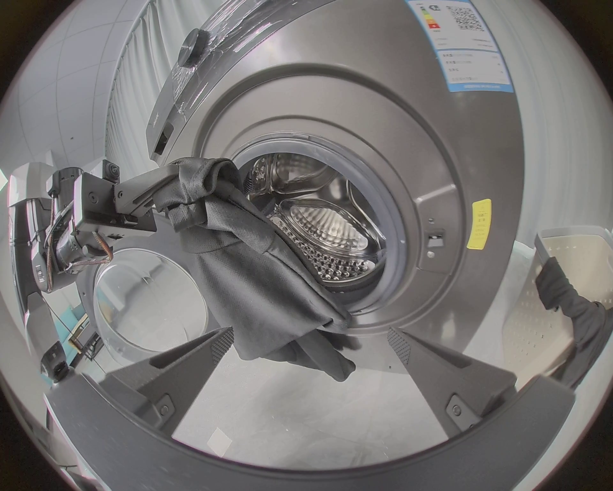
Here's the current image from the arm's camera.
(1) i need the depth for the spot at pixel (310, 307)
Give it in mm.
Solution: 166 mm
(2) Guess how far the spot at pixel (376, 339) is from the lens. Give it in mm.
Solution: 301 mm
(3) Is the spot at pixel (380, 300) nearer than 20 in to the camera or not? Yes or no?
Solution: yes
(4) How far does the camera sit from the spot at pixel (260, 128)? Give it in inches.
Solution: 6.8 in
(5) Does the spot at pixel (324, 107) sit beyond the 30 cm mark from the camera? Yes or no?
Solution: no
